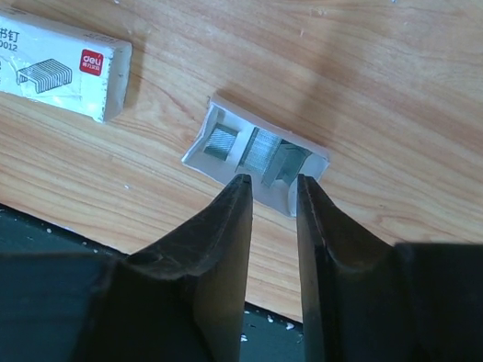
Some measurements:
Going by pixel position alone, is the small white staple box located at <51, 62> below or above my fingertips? Above.
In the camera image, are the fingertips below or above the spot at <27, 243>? Above.
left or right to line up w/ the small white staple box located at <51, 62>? Left.
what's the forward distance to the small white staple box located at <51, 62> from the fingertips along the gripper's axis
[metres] About 0.034 m.
